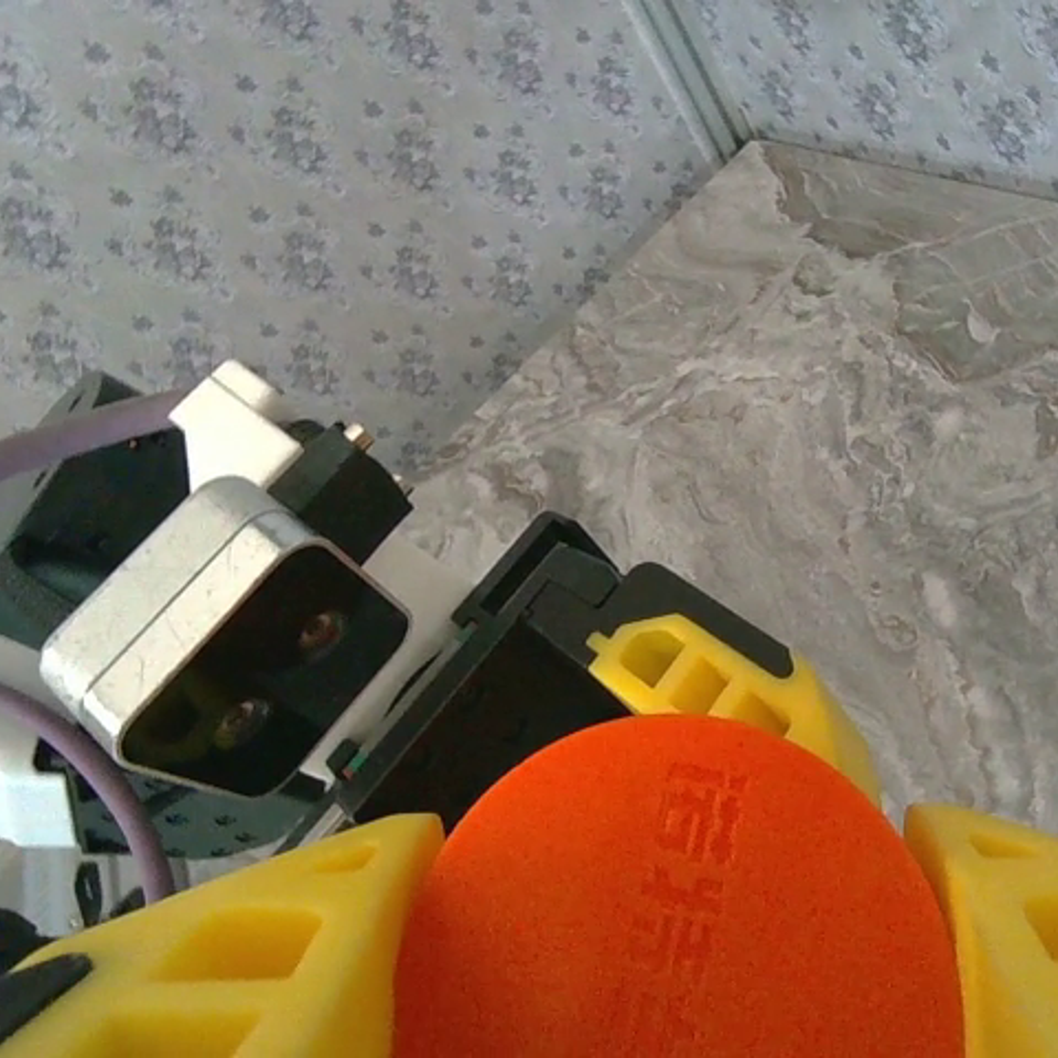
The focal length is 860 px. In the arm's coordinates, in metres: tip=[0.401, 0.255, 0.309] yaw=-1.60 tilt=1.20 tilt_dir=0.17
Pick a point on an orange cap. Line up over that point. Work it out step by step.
Orange cap: pixel (673, 887)
Spot straight below the gripper: (669, 855)
Gap right in the image ≈ 0.004 m
Gap up in the image ≈ -0.007 m
Image right, in the arm's axes = (cos(yaw), sin(yaw)) = (cos(-1.60), sin(-1.60)) = (-0.029, -1.000)
Image up, in the arm's axes = (-sin(yaw), cos(yaw)) = (1.000, -0.029)
Move = gap right · image right + gap up · image up = 0.004 · (-0.029, -1.000) + (-0.007) · (1.000, -0.029) = (-0.007, -0.004) m
New position = tip + move = (0.401, 0.255) + (-0.007, -0.004) = (0.394, 0.251) m
Distance to move = √((-0.007)² + (-0.004)²) = 0.008 m
Already lined up (within 0.02 m)? 0.008 < 0.02, so yes
